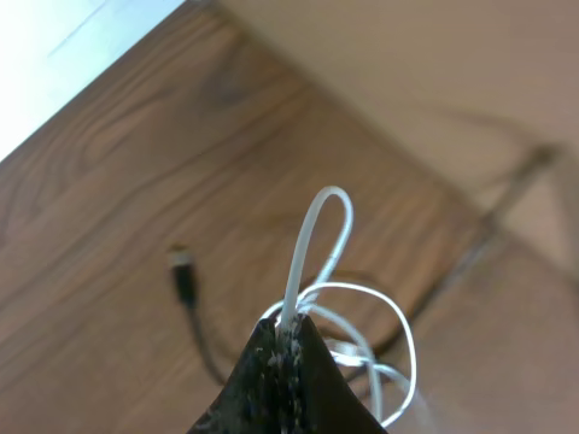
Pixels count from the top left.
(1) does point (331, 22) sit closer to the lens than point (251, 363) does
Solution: No.
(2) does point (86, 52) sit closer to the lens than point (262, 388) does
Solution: No.
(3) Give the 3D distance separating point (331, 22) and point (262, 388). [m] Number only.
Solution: 0.254
